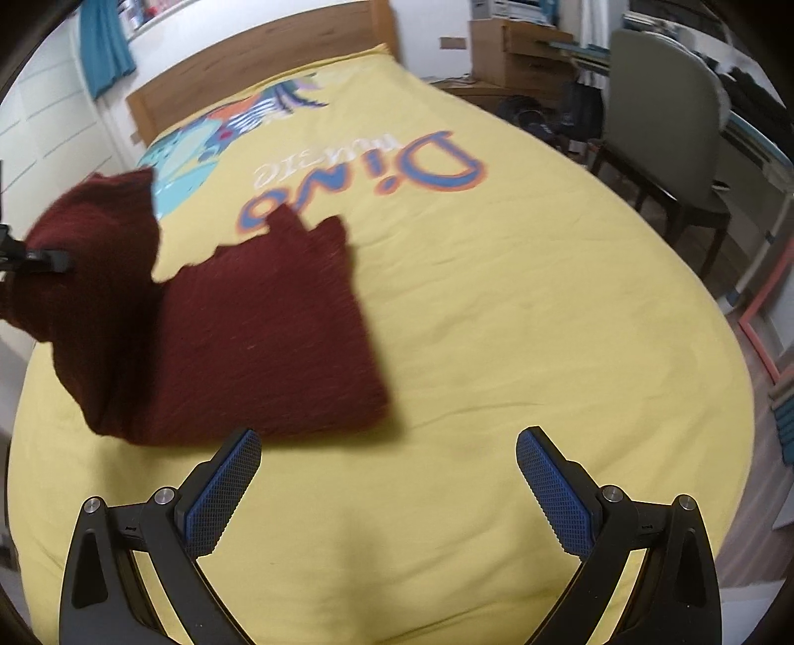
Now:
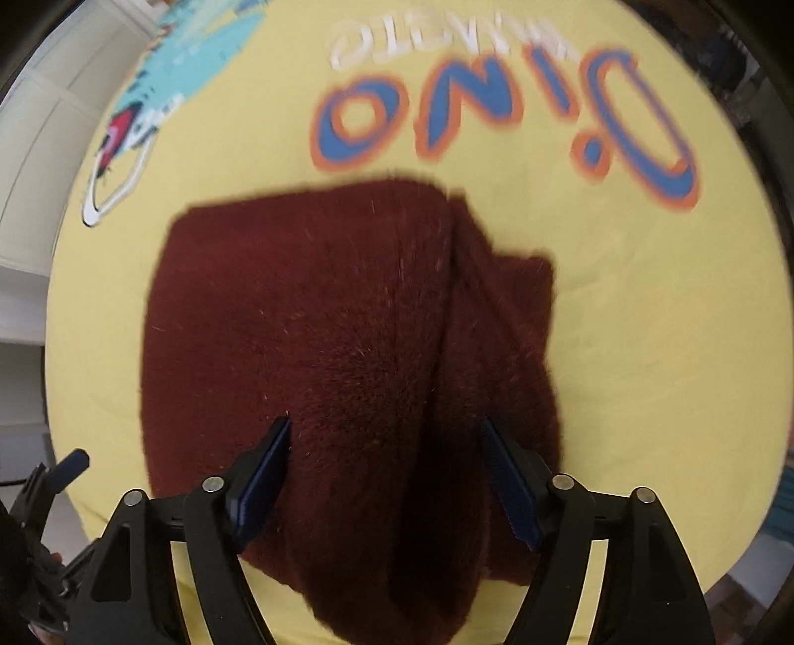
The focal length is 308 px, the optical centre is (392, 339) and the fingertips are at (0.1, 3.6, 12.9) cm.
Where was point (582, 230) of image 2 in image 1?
[378, 216]
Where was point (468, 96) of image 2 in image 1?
[321, 184]
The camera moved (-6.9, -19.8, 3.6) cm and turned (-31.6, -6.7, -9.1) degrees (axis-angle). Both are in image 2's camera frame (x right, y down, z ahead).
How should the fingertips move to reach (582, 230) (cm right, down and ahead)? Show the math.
In image 1: (378, 216)
Lens distortion: significant, but it mostly cancels in the depth
Without the rotation = (378, 216) rotated by (31.6, 6.7, 9.1) degrees = (467, -74)
Disparity in y = -74 - 230 = -304 px
Pixels from centre = -74 - 339 = -413 px
Depth = (focal length * move down - pixels from centre * move ahead) / disparity = (308 * (-19.8) - (-413) * 3.6) / (-304) = (-6098.4 - (-1486.8)) / (-304) = -4611.6 / (-304) = 15.2 cm
Right of the camera ≈ 11.6 cm
Down from the camera ≈ -6.6 cm
Offset = (right, down, depth) - fingertips = (11.6, -6.6, 15.2) - (0.1, 3.6, 12.9) = (11.5, -10.2, 2.3) cm
Would closing now pinch that exact spot? no
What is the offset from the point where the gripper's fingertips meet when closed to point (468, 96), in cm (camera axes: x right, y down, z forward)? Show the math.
In image 1: (321, 184)
Lens distortion: significant, but it mostly cancels in the depth
Without the rotation = (321, 184) rotated by (31.6, 6.7, 9.1) degrees = (385, -166)
Disparity in y = -166 - 96 = -262 px
Pixels from centre = -166 - 339 = -505 px
Depth = (focal length * move down - pixels from centre * move ahead) / disparity = (308 * (-19.8) - (-505) * 3.6) / (-262) = (-6098.4 - (-1818)) / (-262) = -4280.4 / (-262) = 16.3 cm
Right of the camera ≈ 5.5 cm
Down from the camera ≈ -17.3 cm
Offset = (right, down, depth) - fingertips = (5.5, -17.3, 16.3) - (0.1, 3.6, 12.9) = (5.4, -20.9, 3.4) cm
Would closing now pinch that exact spot? no
